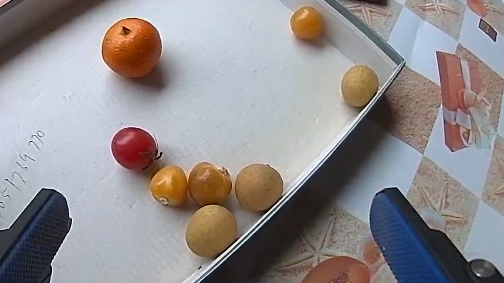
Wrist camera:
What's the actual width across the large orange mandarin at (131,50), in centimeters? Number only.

3.6

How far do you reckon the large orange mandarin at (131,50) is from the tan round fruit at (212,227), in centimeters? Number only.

10.9

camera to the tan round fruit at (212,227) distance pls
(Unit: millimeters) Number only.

169

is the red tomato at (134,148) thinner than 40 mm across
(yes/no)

Yes

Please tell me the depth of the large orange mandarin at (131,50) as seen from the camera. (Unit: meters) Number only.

0.206

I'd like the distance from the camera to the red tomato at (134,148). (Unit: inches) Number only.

7.3

